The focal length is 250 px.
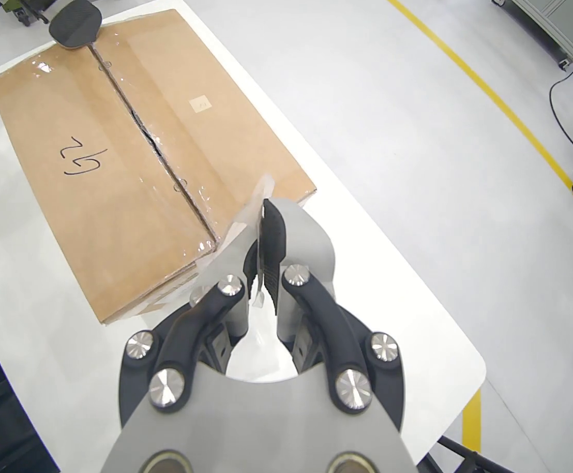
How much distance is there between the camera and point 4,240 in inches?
13.02

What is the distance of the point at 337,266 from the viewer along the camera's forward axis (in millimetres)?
418

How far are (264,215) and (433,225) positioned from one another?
135.0 centimetres

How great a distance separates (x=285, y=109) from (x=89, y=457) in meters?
1.356

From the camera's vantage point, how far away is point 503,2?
2.164 metres

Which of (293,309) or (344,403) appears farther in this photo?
(293,309)

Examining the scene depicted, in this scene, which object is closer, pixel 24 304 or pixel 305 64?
pixel 24 304

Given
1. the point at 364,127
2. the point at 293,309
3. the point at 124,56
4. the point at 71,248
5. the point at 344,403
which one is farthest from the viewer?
the point at 364,127

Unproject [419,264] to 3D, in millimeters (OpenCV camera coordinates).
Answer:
(614, 132, 1170)

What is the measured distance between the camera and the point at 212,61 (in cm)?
26.7

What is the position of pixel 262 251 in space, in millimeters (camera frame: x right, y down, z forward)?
(-12, 7, 119)

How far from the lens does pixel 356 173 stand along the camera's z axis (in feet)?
4.028

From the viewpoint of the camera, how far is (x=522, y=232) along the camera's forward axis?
4.468 ft

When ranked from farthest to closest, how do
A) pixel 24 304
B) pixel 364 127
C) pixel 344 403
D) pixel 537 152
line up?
1. pixel 537 152
2. pixel 364 127
3. pixel 24 304
4. pixel 344 403

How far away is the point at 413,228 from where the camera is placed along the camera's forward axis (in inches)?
47.81

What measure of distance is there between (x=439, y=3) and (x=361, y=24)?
101.7 cm

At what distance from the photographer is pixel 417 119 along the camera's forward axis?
1.414m

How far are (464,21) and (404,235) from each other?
7.068 ft

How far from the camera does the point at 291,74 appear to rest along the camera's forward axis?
129.7 cm

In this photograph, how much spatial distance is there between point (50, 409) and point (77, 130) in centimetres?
36.8

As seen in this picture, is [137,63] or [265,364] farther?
[265,364]

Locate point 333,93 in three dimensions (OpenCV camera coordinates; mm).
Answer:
(260, -800, 1324)

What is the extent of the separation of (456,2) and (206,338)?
10.522 ft
